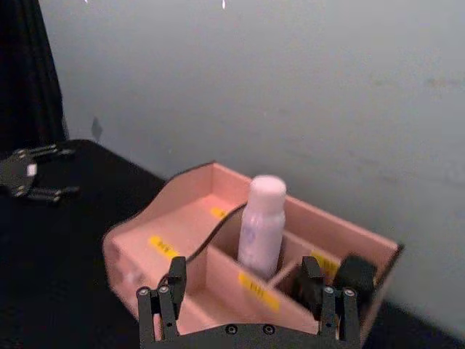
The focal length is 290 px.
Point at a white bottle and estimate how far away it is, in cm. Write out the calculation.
Location: (260, 240)
Endpoints: (255, 272), (270, 176)
Apparent size = sqrt((270 - 255)^2 + (272 - 176)^2) = 97 px
True size: about 10.3 cm
Depth = focal length * true size / apparent size = 290 * 10.3 / 97 = 30.8 cm
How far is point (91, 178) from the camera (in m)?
0.664
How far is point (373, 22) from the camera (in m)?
0.318
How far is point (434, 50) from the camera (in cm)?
29.2
